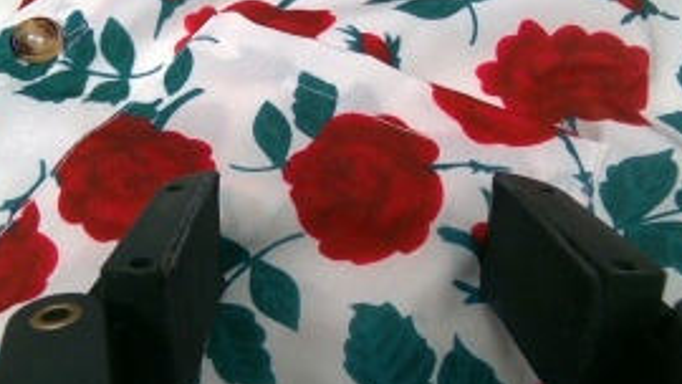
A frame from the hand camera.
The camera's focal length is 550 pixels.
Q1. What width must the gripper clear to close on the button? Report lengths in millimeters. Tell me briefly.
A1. Something like 13 mm.

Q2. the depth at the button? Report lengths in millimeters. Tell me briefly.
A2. Maybe 137 mm.

